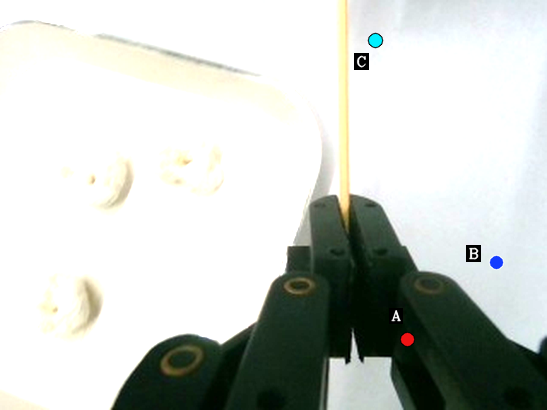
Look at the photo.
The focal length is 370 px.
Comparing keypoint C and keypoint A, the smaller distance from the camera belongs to keypoint A.
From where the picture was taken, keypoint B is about 13.2 cm away.
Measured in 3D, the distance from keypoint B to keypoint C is 10.1 cm.
